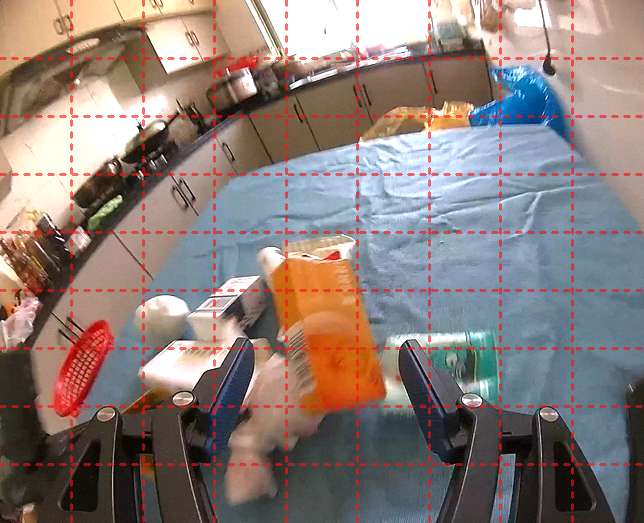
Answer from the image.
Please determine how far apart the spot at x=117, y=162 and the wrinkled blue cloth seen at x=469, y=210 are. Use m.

1.351 m

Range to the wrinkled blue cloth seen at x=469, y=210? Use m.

0.274 m

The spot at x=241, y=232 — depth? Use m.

0.417 m

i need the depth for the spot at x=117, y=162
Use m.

0.967 m

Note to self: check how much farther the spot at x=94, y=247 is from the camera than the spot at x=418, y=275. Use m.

0.522 m

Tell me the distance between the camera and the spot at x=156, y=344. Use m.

0.272 m

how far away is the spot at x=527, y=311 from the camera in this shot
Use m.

0.170 m

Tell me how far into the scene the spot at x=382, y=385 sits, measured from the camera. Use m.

0.156 m

